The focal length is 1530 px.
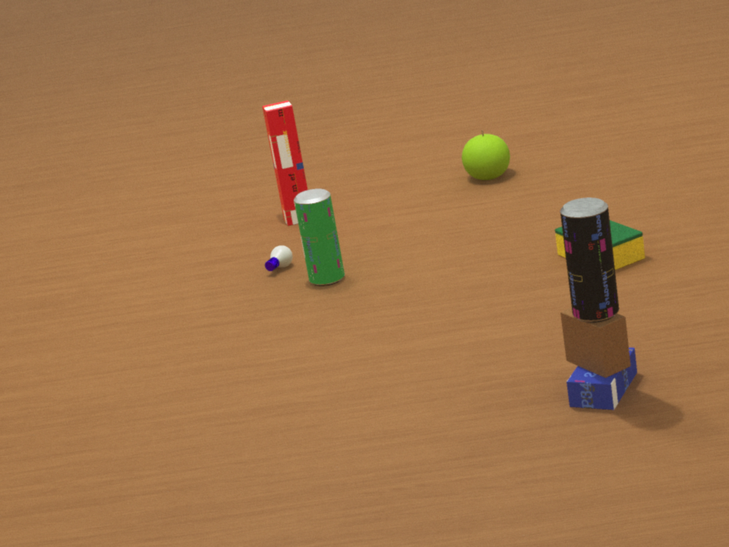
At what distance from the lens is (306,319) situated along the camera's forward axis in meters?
2.122

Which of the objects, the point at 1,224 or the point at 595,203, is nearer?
the point at 595,203

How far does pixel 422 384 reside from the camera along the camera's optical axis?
187.7 cm

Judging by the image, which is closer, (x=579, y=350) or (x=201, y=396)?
(x=579, y=350)

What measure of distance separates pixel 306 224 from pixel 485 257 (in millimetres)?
266

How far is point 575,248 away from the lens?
1697 mm

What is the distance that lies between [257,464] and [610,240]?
47.4 centimetres

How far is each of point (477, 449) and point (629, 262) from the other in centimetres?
51.6

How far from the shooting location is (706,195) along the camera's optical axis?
7.587 ft

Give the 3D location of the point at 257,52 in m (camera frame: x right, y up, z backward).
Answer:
(-0.257, 0.529, -3.666)

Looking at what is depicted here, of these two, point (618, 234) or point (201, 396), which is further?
point (618, 234)

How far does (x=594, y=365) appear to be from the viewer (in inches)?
68.93

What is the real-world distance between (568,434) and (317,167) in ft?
3.785

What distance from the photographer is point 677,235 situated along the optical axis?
218.4cm

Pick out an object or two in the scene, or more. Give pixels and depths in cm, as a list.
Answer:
- box (285,156): 244.7 cm

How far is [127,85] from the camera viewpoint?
3565 millimetres

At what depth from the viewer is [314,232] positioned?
2189 millimetres

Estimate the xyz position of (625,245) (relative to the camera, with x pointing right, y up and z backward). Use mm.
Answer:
(357, 39, -2101)
